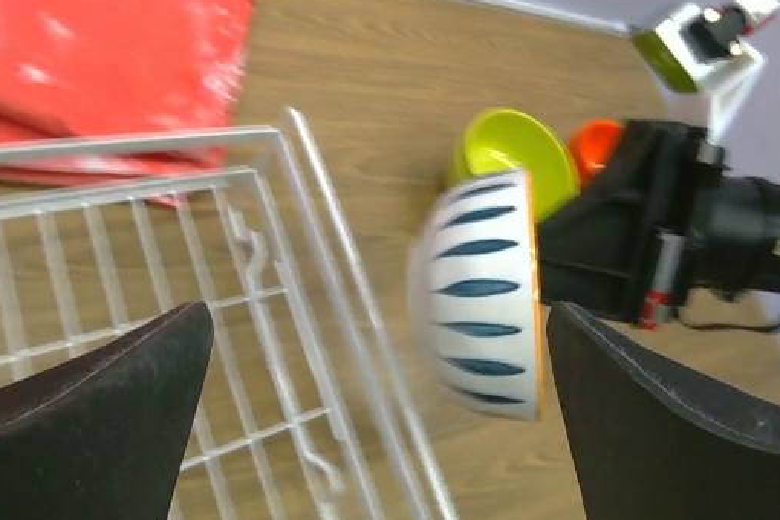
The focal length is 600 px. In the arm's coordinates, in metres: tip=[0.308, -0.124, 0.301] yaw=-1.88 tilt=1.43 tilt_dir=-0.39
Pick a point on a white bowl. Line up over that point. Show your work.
White bowl: at (471, 282)
Where the gripper would land: (179, 480)
Offset right in the image ~ 0.059 m
Offset up in the image ~ 0.043 m
Image right, in the arm's axes = (cos(yaw), sin(yaw)) = (cos(-1.88), sin(-1.88)) = (-0.304, -0.953)
Image up, in the arm's axes = (-sin(yaw), cos(yaw)) = (0.953, -0.304)
Move = offset right * image right + offset up * image up = 0.059 * (-0.304, -0.953) + 0.043 * (0.953, -0.304) = (0.023, -0.069) m
Goal = tip + move = (0.308, -0.124) + (0.023, -0.069) = (0.331, -0.193) m
Distance to move = sqrt(0.023**2 + (-0.069)**2) = 0.073 m
Lined up to begin with (within 0.02 m)? 0.073 >= 0.02, so no
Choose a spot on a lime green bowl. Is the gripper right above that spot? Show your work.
Lime green bowl: at (502, 139)
Where the gripper would land: (179, 480)
Offset right in the image ~ 0.231 m
Offset up in the image ~ 0.312 m
Image right, in the arm's axes = (cos(yaw), sin(yaw)) = (cos(-1.88), sin(-1.88)) = (-0.304, -0.953)
Image up, in the arm's axes = (-sin(yaw), cos(yaw)) = (0.953, -0.304)
Move = offset right * image right + offset up * image up = 0.231 * (-0.304, -0.953) + 0.312 * (0.953, -0.304) = (0.227, -0.315) m
Goal = tip + move = (0.308, -0.124) + (0.227, -0.315) = (0.535, -0.439) m
Distance to move = sqrt(0.227**2 + (-0.315)**2) = 0.388 m
Lined up (within 0.02 m)? 0.388 >= 0.02, so no
